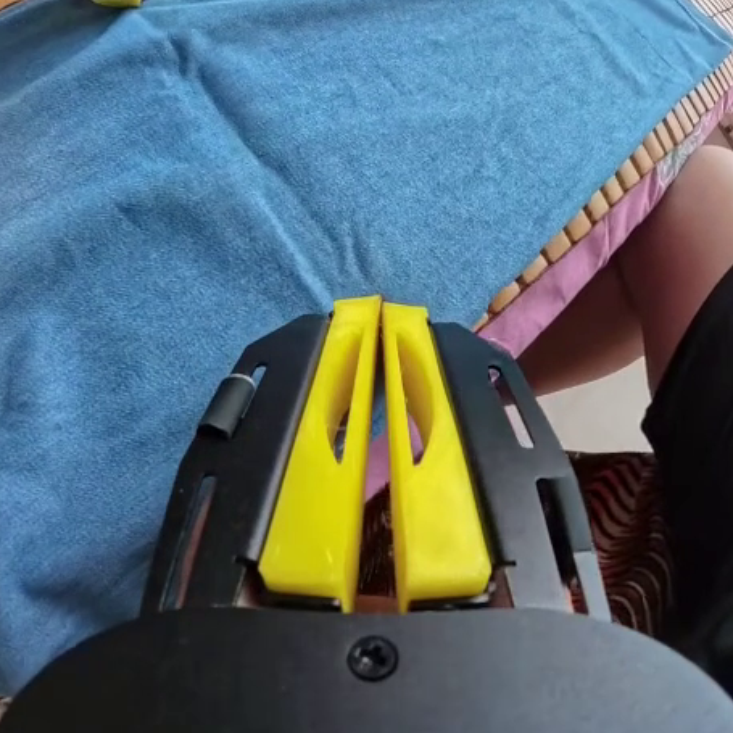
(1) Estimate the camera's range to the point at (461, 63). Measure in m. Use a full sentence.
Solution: In this image, the depth of the point at (461, 63) is roughly 0.193m.
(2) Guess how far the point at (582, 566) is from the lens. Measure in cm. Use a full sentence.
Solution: The depth of the point at (582, 566) is 6.5cm.
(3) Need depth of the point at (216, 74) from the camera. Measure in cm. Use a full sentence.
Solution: The point at (216, 74) has a depth from the camera of 15.8cm.
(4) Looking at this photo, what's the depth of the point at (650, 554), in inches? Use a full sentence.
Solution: Seen from the camera, the point at (650, 554) lies at a depth of 10.0in.
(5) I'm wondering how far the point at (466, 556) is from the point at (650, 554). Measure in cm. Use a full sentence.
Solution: As the crow flies, the point at (650, 554) to the point at (466, 556) is 26.9cm.
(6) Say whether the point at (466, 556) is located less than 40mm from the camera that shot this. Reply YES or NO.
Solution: NO
